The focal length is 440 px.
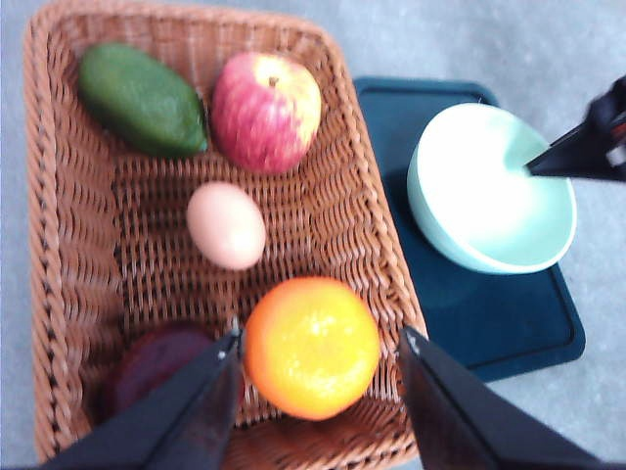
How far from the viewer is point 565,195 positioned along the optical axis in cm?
35.7

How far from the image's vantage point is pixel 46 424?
0.189m

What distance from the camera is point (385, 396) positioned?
267mm

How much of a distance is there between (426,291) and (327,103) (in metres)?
0.162

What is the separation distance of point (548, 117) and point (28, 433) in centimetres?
51.7

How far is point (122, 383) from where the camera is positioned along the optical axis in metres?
0.204

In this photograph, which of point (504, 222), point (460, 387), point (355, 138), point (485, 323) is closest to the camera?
point (460, 387)

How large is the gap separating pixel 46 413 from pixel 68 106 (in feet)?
0.554

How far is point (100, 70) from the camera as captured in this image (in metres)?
0.257

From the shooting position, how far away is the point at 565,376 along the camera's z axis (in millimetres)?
364

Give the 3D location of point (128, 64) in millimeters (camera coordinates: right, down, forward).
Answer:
(-114, -99, 259)

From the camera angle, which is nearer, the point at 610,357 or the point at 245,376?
the point at 245,376

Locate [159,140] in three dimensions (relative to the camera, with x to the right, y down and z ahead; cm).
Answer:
(-10.1, -5.7, 27.2)

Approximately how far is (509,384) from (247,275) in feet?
0.713

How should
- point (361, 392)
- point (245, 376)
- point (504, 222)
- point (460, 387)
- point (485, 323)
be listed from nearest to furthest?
point (460, 387) < point (361, 392) < point (245, 376) < point (485, 323) < point (504, 222)

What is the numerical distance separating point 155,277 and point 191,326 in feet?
0.221

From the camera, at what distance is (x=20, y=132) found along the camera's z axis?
292 millimetres

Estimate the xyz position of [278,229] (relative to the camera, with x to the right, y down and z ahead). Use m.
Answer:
(-0.034, -0.003, 0.316)

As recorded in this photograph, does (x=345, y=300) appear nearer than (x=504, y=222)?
Yes

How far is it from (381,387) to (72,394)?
164 mm

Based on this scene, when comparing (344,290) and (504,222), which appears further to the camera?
(504,222)

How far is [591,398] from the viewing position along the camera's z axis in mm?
365

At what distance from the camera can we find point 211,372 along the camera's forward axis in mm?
98
